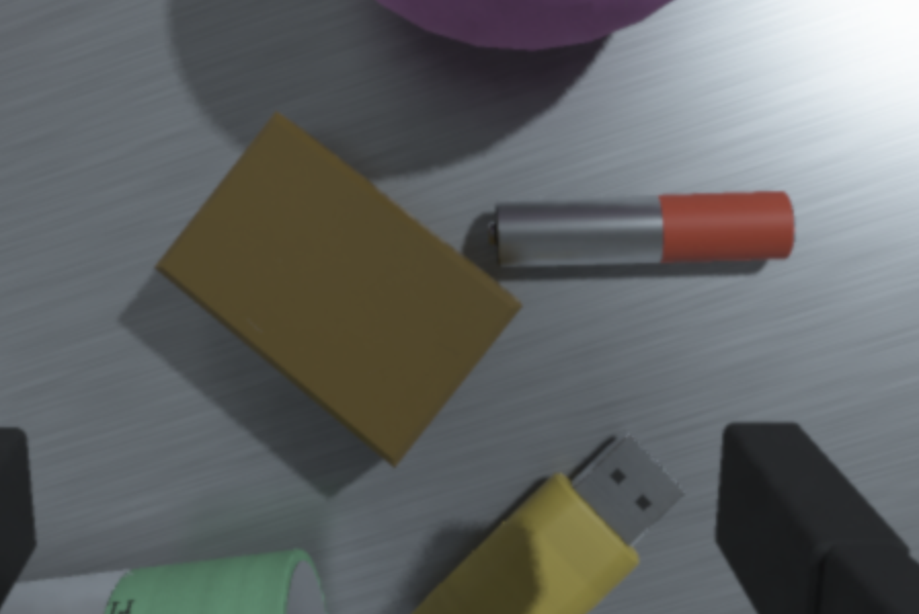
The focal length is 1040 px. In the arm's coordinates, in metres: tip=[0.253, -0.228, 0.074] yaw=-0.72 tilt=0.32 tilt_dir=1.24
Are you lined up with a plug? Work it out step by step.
Plug: at (542, 569)
Going straight down, the gripper lands at: (409, 429)
Offset right in the picture ~ 0.018 m
Offset up in the picture ~ -0.022 m
Picture right, in the arm's axes = (cos(yaw), sin(yaw)) = (cos(-0.72), sin(-0.72)) = (0.752, -0.659)
Picture up, in the arm's axes = (-sin(yaw), cos(yaw)) = (0.659, 0.752)
Move = offset right * picture right + offset up * picture up = 0.018 * (0.752, -0.659) + (-0.022) * (0.659, 0.752) = (-0.001, -0.028) m
Target = tip + move = (0.253, -0.228) + (-0.001, -0.028) = (0.252, -0.256) m
Distance to move = sqrt((-0.001)**2 + (-0.028)**2) = 0.028 m
Lined up (within 0.02 m)? 0.028 >= 0.02, so no
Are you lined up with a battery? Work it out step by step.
Battery: at (643, 228)
Going straight down, the gripper lands at: (409, 429)
Offset right in the picture ~ 0.034 m
Offset up in the picture ~ 0.028 m
Picture right, in the arm's axes = (cos(yaw), sin(yaw)) = (cos(-0.72), sin(-0.72)) = (0.752, -0.659)
Picture up, in the arm's axes = (-sin(yaw), cos(yaw)) = (0.659, 0.752)
Move = offset right * picture right + offset up * picture up = 0.034 * (0.752, -0.659) + 0.028 * (0.659, 0.752) = (0.044, -0.001) m
Target = tip + move = (0.253, -0.228) + (0.044, -0.001) = (0.297, -0.229) m
Distance to move = sqrt(0.044**2 + (-0.001)**2) = 0.044 m
Lined up (within 0.02 m)? 0.044 >= 0.02, so no
